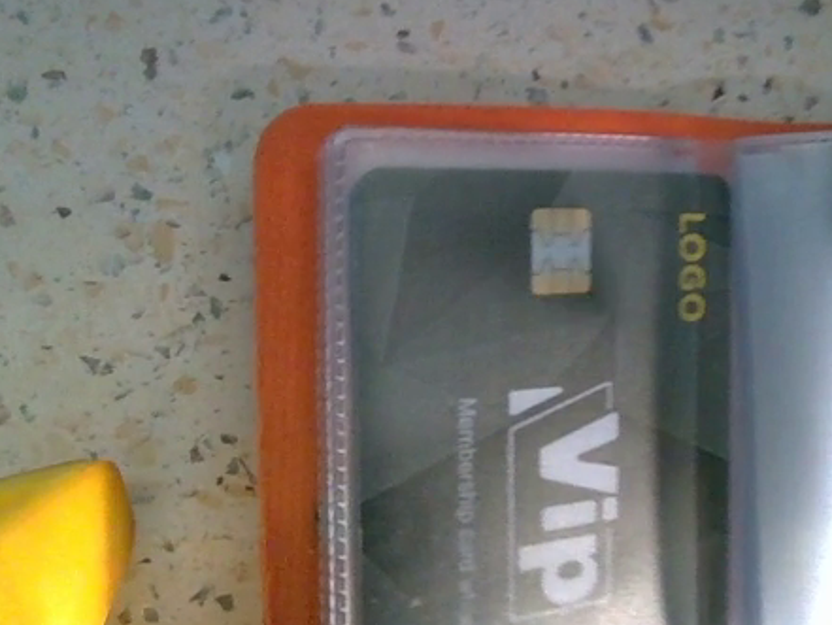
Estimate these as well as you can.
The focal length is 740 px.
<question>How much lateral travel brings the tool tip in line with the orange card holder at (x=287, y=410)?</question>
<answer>Left 2.7 cm.</answer>
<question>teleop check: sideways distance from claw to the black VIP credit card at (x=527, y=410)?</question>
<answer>Right 0.5 cm.</answer>
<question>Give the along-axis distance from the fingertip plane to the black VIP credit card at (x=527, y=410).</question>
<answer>Around 1.1 cm.</answer>
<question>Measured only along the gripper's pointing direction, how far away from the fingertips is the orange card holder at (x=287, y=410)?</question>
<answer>Around 0.9 cm.</answer>
